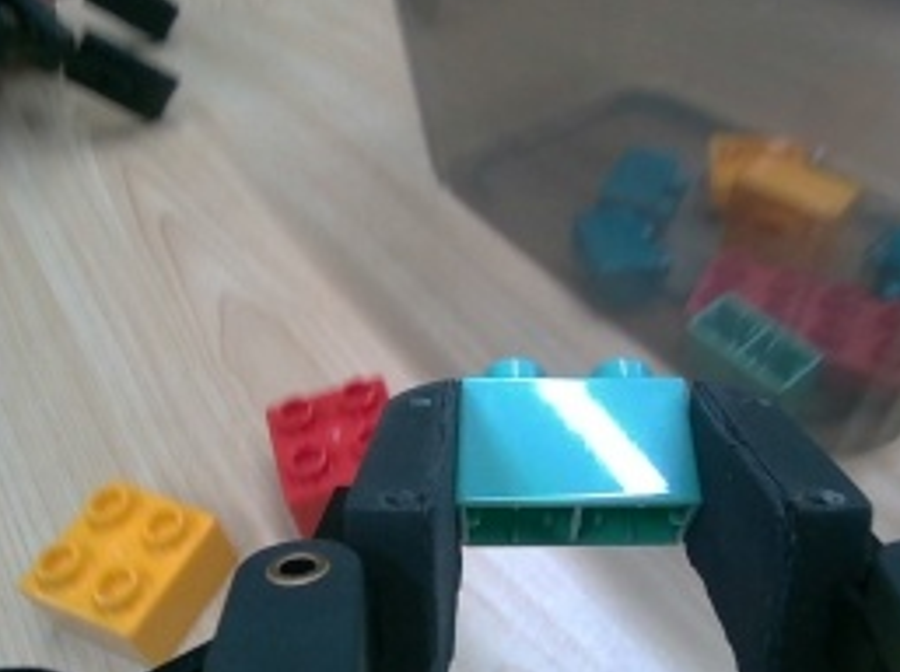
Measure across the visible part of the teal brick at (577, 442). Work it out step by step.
Physical size ≈ 2.3 cm
Endpoints: (577, 379), (577, 544)
Size in pixels = 544 − 379 = 165 px
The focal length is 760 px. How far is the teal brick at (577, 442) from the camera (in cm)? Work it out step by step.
Distance = focal length × physical size / size in pixels = 760 × 2.3 / 165 = 10.6 cm
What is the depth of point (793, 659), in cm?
7.5
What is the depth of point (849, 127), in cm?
13.5
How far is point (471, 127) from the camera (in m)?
0.25
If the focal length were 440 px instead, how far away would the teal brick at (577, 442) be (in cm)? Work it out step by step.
Distance = focal length × physical size / size in pixels = 440 × 2.3 / 165 = 6.1 cm
